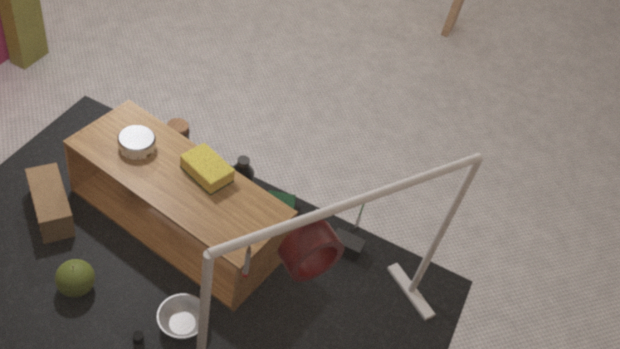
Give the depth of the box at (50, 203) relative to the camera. about 147 centimeters
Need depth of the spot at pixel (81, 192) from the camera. about 160 centimeters
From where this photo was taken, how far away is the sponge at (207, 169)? about 144 centimeters
